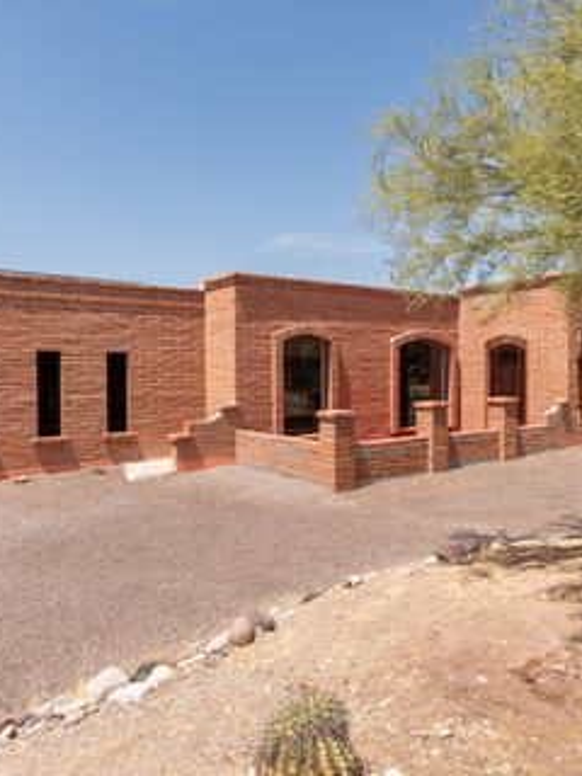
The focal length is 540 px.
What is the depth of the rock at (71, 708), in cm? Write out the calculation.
Endpoints: (59, 719), (85, 698)
Actual size ≈ 22.0 cm
Apparent size = √((85 − 59)² + (719 − 698)²) = 33 px
Distance = focal length × actual size / apparent size = 540 × 22.0 / 33 = 360.0 cm
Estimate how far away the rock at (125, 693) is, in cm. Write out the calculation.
Endpoints: (106, 701), (150, 687)
Actual size ≈ 31.3 cm
Apparent size = √((150 − 106)² + (701 − 687)²) = 46 px
Distance = focal length × actual size / apparent size = 540 × 31.3 / 46 = 367.4 cm
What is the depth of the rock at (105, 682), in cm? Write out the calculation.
Endpoints: (85, 697), (124, 671)
Actual size ≈ 33.9 cm
Apparent size = √((124 − 85)² + (697 − 671)²) = 47 px
Distance = focal length × actual size / apparent size = 540 × 33.9 / 47 = 389.5 cm
